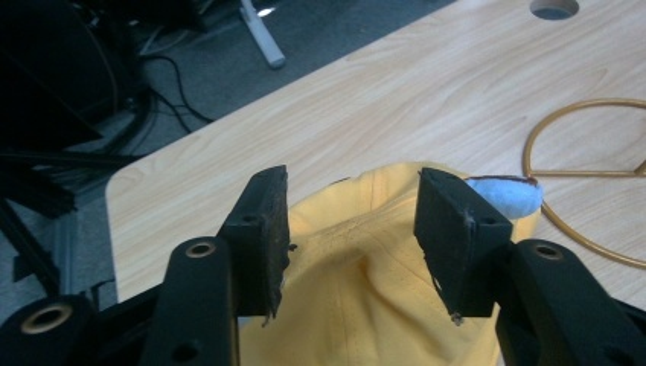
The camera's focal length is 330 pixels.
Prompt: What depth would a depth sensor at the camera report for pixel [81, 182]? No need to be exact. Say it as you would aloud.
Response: one hundred twenty centimetres

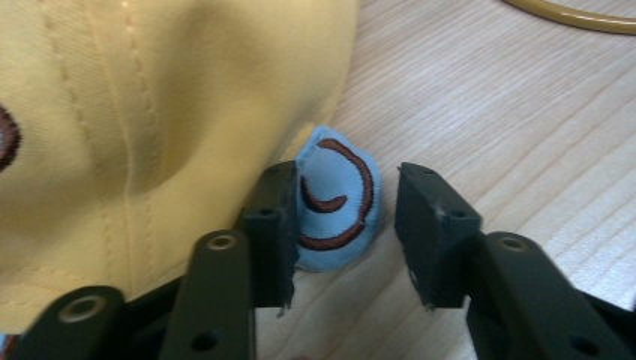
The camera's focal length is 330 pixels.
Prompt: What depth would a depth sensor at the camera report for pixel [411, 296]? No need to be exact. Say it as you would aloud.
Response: ten centimetres

